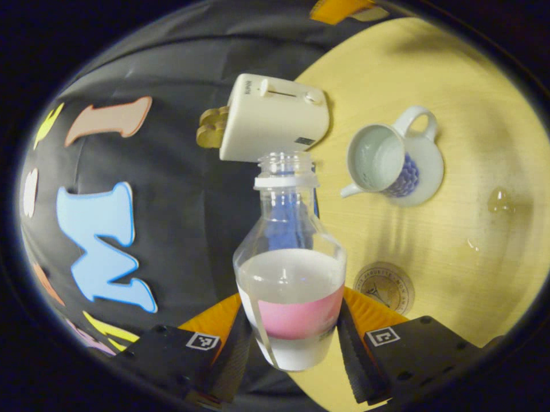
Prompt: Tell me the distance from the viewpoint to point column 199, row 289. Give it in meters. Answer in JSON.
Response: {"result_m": 0.417}

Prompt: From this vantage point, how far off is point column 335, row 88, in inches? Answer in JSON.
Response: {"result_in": 10.0}

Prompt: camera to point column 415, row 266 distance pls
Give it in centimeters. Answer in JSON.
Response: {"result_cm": 17.3}

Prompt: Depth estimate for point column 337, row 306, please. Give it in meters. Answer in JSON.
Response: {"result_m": 0.087}

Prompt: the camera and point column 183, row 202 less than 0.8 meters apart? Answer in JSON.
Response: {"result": true}

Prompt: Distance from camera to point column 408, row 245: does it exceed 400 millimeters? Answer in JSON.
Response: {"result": false}

